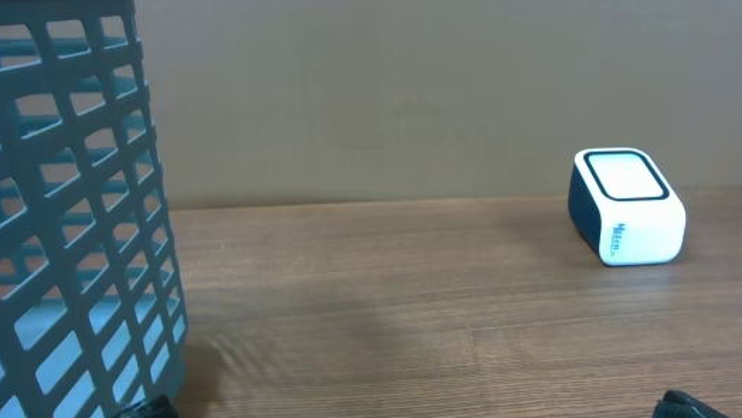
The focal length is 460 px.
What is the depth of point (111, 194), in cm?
25.4
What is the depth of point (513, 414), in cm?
31.0
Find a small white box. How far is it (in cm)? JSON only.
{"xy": [626, 207], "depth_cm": 45.2}
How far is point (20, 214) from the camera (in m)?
0.166
